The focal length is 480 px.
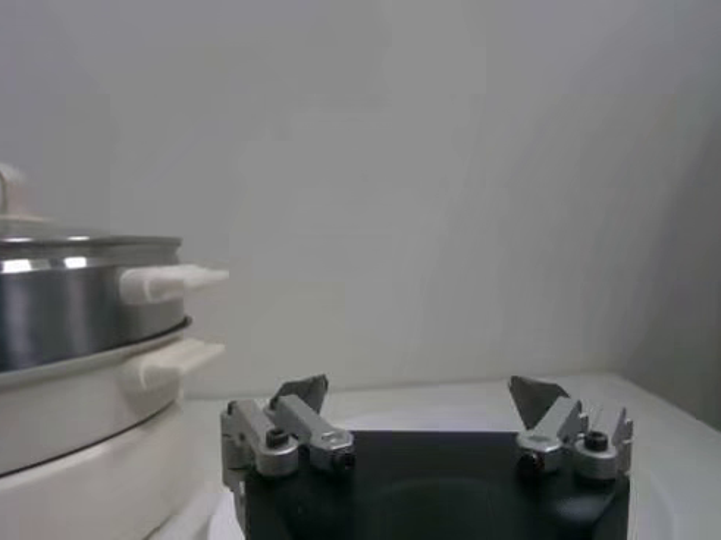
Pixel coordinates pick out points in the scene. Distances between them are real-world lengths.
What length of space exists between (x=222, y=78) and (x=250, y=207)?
0.178m

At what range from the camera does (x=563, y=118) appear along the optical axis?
0.661m

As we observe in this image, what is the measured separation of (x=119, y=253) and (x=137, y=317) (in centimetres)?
4.7

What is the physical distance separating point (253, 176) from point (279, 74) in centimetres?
14.4

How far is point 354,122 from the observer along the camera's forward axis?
2.195 ft

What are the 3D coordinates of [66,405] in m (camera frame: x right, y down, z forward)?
(-0.181, 0.084, 0.310)

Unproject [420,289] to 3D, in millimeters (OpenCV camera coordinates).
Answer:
(88, 29, 689)

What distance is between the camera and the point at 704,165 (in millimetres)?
663

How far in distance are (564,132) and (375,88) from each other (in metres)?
0.275

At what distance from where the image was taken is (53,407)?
305 millimetres

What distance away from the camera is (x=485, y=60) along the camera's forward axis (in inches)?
25.80

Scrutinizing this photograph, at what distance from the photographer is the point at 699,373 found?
695 mm

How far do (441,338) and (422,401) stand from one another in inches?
4.13

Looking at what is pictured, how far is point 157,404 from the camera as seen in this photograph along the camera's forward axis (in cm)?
37.0

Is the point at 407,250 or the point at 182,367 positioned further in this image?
the point at 407,250

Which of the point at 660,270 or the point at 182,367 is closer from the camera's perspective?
the point at 182,367

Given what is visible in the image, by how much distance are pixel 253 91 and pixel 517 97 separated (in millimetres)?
367

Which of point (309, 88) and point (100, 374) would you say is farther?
point (309, 88)

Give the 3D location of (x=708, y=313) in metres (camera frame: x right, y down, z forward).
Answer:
(0.528, 0.066, 0.685)

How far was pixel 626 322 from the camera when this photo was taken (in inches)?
27.12

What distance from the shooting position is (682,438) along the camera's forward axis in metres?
0.444
